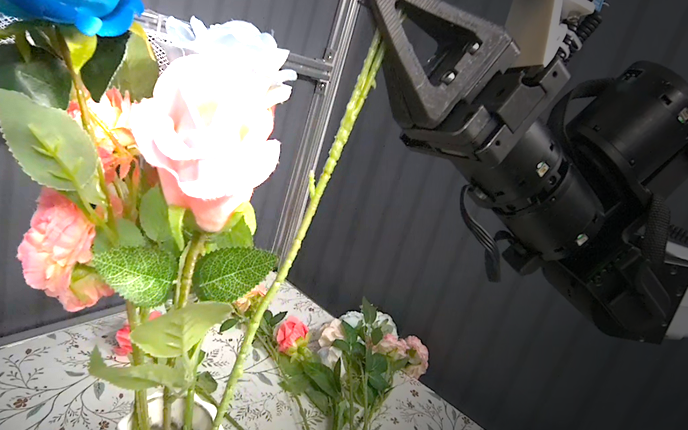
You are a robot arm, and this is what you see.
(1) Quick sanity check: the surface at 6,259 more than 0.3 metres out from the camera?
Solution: Yep.
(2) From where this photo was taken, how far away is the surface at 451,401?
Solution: 0.906 metres.
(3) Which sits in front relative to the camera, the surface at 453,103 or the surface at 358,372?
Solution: The surface at 453,103.
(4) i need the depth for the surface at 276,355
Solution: 0.783 metres.
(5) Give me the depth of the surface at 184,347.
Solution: 0.211 metres.
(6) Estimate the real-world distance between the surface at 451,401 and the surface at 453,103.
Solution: 0.779 metres.
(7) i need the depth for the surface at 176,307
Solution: 0.223 metres.
